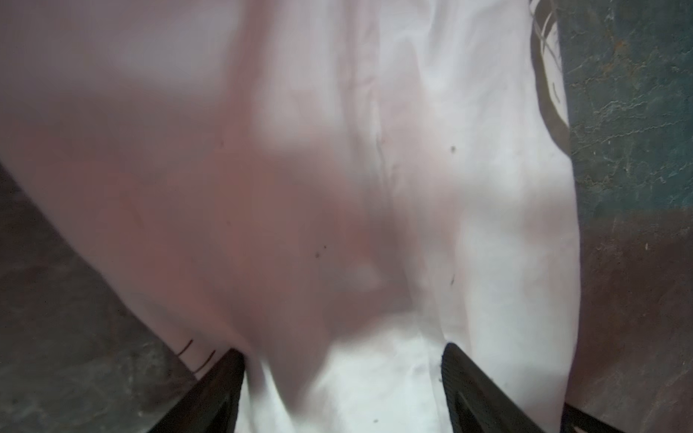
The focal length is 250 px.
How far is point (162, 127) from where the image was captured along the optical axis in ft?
0.266

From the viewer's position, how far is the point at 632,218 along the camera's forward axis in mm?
208

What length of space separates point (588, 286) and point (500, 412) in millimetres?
198

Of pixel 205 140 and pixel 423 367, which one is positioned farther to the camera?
pixel 423 367

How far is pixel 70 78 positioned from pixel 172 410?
0.092 metres

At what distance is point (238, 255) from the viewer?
3.69 inches

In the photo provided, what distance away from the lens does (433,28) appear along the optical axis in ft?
0.298

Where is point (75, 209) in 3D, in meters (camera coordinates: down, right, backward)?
(-0.002, -0.083, -0.075)

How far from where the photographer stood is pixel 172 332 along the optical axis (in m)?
0.090

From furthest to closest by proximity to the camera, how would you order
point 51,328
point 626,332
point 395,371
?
point 626,332 → point 395,371 → point 51,328

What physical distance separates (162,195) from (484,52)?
13.6cm

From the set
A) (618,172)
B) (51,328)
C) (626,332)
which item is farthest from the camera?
(626,332)

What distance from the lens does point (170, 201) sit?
0.278 feet

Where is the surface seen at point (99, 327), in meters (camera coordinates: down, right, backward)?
(0.034, -0.081, -0.081)

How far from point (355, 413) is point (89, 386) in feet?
0.332

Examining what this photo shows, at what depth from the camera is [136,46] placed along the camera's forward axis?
2.98 inches

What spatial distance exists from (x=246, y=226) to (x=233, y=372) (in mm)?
47

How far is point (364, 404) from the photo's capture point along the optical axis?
118mm

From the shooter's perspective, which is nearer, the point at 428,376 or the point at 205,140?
the point at 205,140

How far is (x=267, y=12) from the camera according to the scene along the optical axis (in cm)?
8.4

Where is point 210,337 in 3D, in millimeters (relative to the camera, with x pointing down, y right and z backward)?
(42, -51, -93)

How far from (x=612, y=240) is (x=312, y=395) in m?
0.250

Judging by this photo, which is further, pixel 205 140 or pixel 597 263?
pixel 597 263
